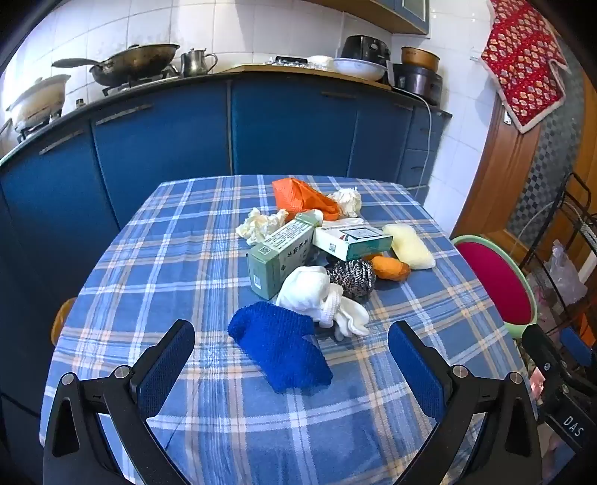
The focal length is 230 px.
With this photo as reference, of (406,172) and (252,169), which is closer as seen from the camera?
(252,169)

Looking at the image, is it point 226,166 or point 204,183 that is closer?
point 204,183

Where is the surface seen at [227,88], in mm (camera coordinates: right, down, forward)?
(-174, -437, 472)

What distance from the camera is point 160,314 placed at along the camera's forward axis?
210 millimetres

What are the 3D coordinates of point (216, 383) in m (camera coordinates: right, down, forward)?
(-0.065, 0.108, 0.164)

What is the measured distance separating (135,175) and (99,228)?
7.56 inches

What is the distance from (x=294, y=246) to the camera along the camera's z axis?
0.737ft

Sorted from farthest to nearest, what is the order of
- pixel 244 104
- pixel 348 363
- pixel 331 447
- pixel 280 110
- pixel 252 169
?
pixel 252 169 > pixel 280 110 > pixel 244 104 > pixel 348 363 > pixel 331 447

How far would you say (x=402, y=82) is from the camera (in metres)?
0.855

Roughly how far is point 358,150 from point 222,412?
0.922 m

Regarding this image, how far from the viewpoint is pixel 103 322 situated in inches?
7.45

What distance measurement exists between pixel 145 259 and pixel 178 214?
113mm

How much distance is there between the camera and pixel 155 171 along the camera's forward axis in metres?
0.510

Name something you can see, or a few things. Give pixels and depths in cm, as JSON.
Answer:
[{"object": "orange peel", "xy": [392, 269], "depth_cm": 23.2}, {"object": "steel scourer", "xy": [353, 276], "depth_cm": 21.5}, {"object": "blue knit cloth", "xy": [280, 351], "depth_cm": 16.0}, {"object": "orange bag", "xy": [302, 197], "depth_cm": 28.6}, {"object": "pale sponge", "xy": [408, 244], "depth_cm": 28.1}, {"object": "blue plaid table", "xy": [179, 283], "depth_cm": 24.4}]

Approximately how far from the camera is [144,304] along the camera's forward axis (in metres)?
0.217

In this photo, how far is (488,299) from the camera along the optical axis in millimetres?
233

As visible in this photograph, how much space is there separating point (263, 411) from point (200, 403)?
5.2 centimetres

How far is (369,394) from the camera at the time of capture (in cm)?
16.1
